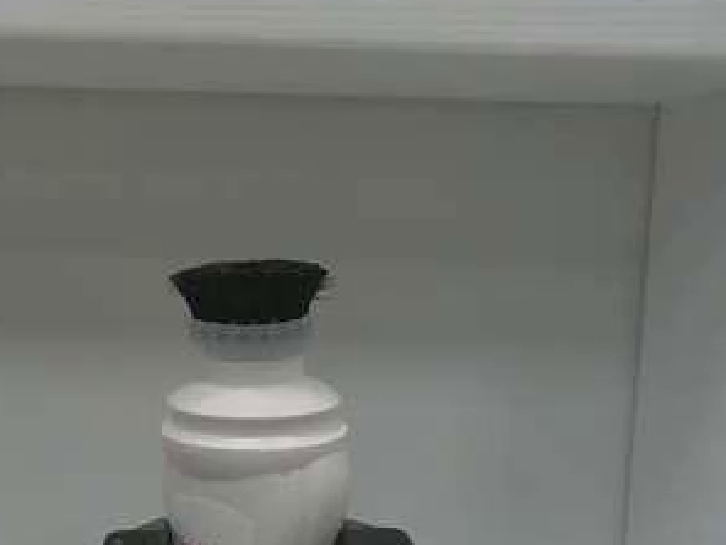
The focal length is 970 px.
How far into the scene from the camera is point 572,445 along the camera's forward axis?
1.151 feet

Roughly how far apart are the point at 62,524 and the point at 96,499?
0.59 inches

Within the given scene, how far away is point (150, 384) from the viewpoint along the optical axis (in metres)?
0.32

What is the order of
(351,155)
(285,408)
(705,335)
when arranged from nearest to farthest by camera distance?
1. (285,408)
2. (705,335)
3. (351,155)

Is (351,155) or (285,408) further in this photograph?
(351,155)

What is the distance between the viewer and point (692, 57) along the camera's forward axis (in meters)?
0.25

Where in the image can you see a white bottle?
[253,467]

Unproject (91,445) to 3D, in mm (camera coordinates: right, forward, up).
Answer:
(-93, 321, -60)

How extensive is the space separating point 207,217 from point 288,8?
0.11 meters

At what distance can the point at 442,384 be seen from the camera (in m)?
0.34

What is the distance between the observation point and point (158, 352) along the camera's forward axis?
0.32 meters

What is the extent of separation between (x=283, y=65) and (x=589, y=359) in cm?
15.9

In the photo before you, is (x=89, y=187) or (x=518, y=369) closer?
(x=89, y=187)

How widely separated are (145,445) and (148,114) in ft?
0.37

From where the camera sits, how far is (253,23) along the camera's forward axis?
0.23 meters

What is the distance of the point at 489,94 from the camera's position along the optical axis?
32.2cm

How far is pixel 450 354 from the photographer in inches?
13.45

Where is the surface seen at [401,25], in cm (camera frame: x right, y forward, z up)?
(0.8, 23.6, 5.8)
